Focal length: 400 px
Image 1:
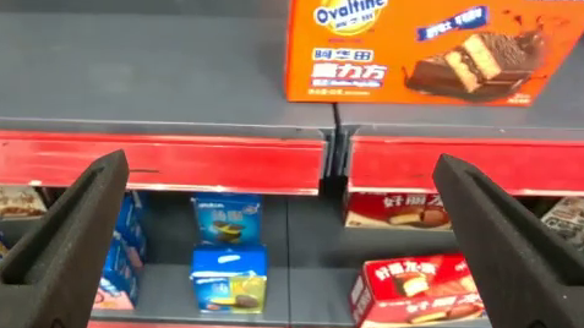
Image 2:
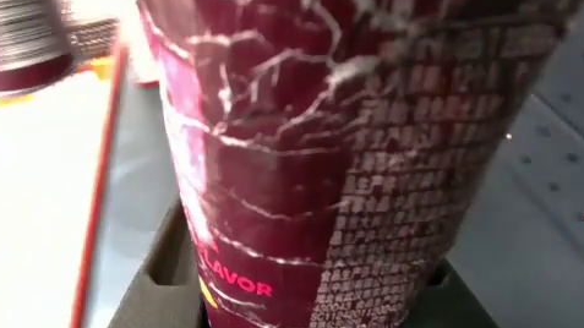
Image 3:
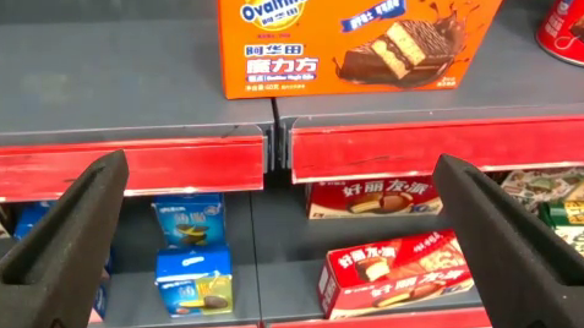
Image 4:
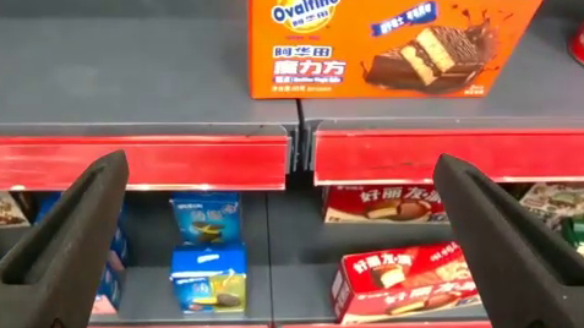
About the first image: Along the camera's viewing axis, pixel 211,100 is 0.299 metres out.
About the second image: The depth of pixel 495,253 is 0.256 metres.
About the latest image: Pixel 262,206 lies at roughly 0.671 metres from the camera.
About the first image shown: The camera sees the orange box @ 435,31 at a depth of 0.263 metres.
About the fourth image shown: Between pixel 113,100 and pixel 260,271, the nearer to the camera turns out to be pixel 113,100.
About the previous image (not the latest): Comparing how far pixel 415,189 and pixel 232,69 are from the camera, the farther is pixel 415,189.
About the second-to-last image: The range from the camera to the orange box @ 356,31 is 0.274 metres.
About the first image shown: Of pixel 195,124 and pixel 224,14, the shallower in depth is pixel 195,124.
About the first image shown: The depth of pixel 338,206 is 0.677 metres.
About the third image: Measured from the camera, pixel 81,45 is 0.329 metres away.
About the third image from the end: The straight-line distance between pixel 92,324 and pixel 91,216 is 0.082 metres.
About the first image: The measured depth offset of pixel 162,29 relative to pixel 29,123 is 0.086 metres.
